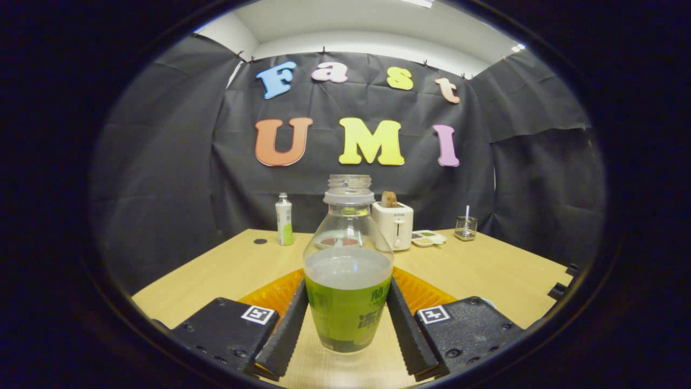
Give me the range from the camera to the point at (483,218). It's roughly 93.9cm from the lens.
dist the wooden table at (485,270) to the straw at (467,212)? 40.7cm
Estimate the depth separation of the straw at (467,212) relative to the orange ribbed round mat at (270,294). About 58.5cm.
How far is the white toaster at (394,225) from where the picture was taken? It's 54.8cm away.
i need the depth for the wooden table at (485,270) Approximately 34.1cm.
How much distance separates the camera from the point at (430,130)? Close to 89.4cm.
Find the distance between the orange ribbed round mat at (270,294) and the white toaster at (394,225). Looks like 49.9cm.
